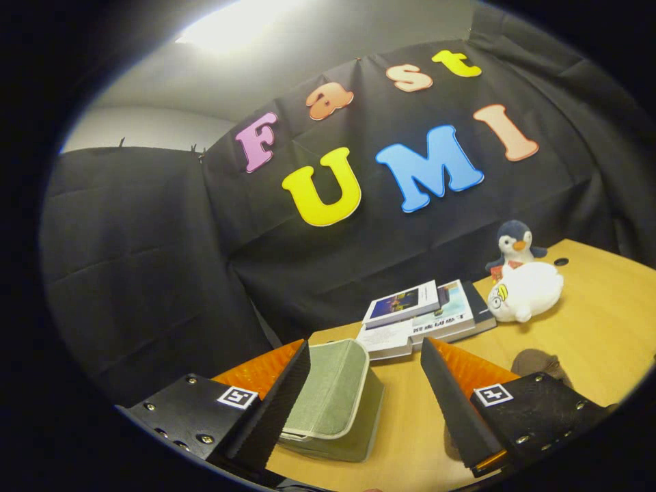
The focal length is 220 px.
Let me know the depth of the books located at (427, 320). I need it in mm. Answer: Maybe 484 mm.
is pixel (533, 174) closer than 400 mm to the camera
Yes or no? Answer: No
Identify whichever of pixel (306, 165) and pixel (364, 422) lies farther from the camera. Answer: Pixel (306, 165) is further.
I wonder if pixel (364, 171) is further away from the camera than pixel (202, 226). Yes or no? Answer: No
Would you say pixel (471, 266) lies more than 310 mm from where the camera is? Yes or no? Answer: Yes
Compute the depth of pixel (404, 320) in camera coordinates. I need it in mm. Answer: 537 mm from the camera.
